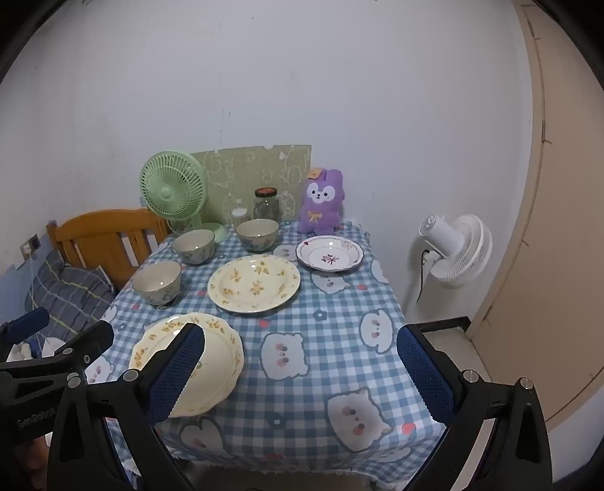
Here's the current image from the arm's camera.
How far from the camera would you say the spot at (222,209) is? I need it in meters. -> about 0.802 meters
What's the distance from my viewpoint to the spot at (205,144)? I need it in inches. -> about 26.4 inches
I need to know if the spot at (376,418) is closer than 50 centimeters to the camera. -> yes
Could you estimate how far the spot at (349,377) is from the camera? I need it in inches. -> about 13.0 inches
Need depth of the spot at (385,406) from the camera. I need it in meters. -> about 0.281 meters
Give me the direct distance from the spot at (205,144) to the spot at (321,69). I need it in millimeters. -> about 456 millimeters
